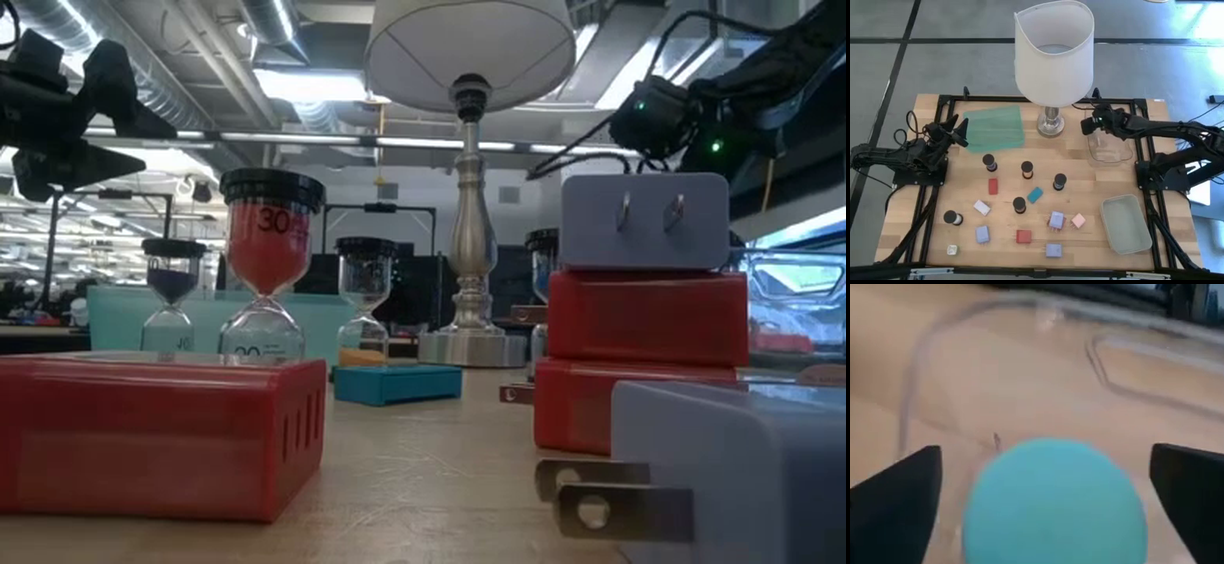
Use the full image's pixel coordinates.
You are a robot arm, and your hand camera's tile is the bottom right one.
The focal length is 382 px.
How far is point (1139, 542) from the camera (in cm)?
8.9
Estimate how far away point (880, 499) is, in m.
0.072
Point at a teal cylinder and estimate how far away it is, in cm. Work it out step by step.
Position in the image: (1055, 523)
Endpoints: (962, 523), (1146, 523)
Apparent span = 1146 - 962 = 184 px
Actual span ≈ 4.4 cm
Distance from the camera = focal length · actual span / apparent span = 382 · 4.4 / 184 = 9.1 cm
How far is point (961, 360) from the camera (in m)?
0.225
